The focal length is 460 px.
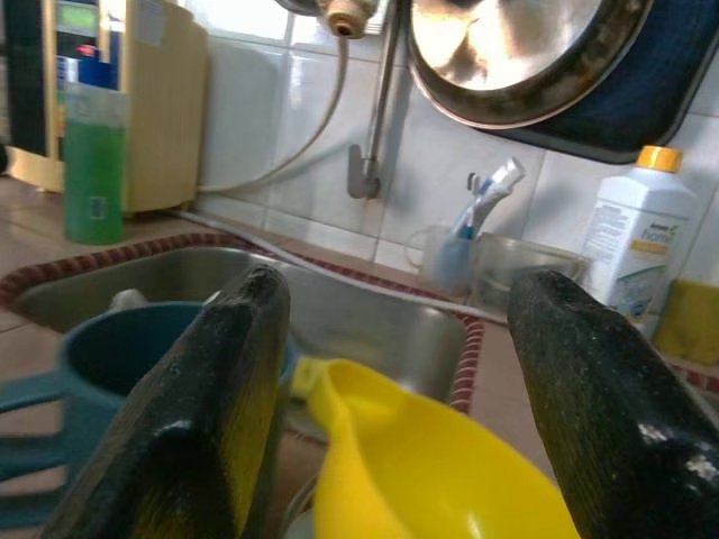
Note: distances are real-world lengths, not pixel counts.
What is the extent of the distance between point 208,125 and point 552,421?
0.74 metres

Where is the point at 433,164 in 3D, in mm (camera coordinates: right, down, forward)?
(101, -139, 622)

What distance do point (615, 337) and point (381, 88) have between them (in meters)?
0.58

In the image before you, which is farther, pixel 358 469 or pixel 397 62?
pixel 397 62

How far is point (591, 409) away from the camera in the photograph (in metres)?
0.07

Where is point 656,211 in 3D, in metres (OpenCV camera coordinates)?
(0.309, -0.056, 0.466)

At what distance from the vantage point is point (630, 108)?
496 millimetres

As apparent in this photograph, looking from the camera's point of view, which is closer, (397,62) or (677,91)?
(677,91)

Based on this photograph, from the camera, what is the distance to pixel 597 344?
68 millimetres

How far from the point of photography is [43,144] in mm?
609

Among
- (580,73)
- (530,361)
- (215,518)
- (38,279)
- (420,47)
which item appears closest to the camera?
(215,518)

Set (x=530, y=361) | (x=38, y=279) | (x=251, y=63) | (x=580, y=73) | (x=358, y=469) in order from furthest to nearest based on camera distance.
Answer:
(x=251, y=63) → (x=580, y=73) → (x=38, y=279) → (x=358, y=469) → (x=530, y=361)

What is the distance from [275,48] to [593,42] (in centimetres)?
43.0

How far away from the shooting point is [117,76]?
1.788 feet

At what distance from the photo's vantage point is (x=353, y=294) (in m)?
0.60

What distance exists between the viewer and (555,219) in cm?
58.6

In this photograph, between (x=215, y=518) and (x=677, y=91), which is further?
(x=677, y=91)

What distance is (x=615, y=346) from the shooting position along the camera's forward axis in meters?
0.07

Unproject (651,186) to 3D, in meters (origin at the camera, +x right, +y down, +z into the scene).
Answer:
(0.301, -0.081, 0.463)

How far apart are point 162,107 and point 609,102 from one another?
0.56 meters

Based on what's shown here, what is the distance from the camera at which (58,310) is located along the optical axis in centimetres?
44.0

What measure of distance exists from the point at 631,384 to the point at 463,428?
0.545 ft

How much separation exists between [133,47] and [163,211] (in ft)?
0.77
